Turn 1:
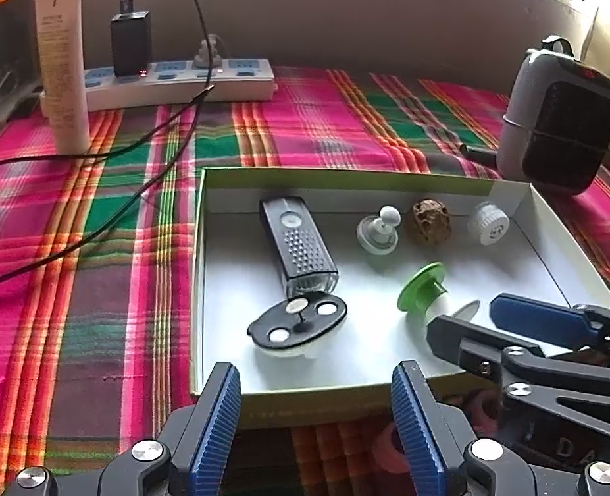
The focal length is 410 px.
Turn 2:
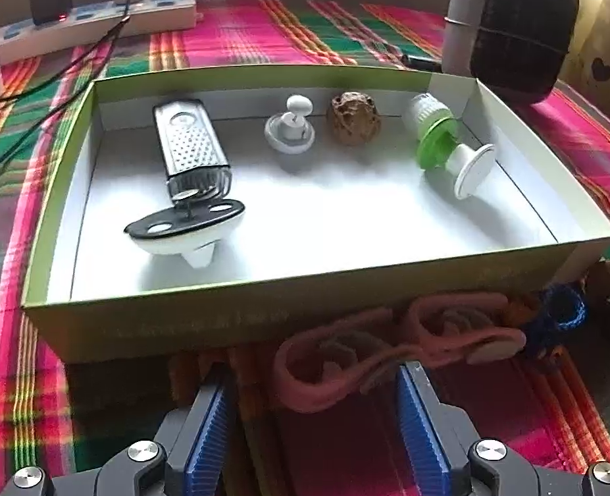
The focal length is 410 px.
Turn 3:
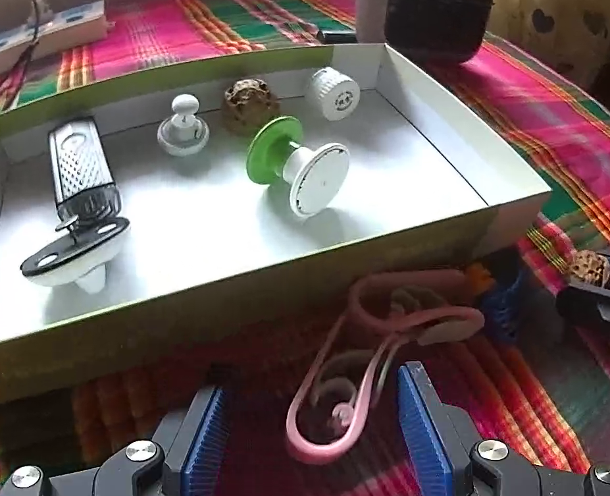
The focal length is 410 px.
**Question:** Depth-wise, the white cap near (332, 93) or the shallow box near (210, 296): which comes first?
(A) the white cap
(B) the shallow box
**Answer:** (B) the shallow box

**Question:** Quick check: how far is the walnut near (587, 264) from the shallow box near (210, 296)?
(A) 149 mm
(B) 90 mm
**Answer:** (A) 149 mm

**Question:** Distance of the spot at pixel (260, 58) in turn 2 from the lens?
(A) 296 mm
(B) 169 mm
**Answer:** (A) 296 mm

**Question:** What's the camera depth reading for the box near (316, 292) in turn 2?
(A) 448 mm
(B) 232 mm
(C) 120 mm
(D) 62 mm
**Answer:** (C) 120 mm

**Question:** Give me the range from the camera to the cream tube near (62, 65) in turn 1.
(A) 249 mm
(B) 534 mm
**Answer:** (A) 249 mm

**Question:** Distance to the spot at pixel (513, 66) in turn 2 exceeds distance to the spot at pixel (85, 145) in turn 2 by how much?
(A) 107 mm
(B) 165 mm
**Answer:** (A) 107 mm

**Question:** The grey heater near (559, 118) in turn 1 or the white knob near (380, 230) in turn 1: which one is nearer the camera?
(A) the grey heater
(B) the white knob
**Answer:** (B) the white knob

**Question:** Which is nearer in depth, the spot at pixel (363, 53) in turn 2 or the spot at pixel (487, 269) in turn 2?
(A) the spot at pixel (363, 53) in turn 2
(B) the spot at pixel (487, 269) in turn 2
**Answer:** (B) the spot at pixel (487, 269) in turn 2

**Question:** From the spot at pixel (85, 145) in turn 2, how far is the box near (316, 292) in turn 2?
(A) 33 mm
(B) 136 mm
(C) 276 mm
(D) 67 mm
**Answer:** (B) 136 mm

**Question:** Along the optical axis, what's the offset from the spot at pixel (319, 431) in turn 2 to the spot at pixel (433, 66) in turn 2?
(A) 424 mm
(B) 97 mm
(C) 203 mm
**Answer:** (C) 203 mm

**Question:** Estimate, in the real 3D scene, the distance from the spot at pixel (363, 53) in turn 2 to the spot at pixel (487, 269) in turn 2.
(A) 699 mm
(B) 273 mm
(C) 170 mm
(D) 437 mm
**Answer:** (B) 273 mm

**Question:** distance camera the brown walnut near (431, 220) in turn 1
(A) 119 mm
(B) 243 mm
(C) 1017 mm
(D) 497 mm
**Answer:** (B) 243 mm

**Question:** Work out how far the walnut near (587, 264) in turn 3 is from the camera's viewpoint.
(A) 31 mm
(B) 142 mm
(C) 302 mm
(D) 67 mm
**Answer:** (B) 142 mm

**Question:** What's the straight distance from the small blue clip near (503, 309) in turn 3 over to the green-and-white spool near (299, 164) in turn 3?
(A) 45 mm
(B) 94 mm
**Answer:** (B) 94 mm

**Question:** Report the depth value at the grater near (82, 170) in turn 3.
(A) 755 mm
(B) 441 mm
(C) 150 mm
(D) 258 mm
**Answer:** (C) 150 mm

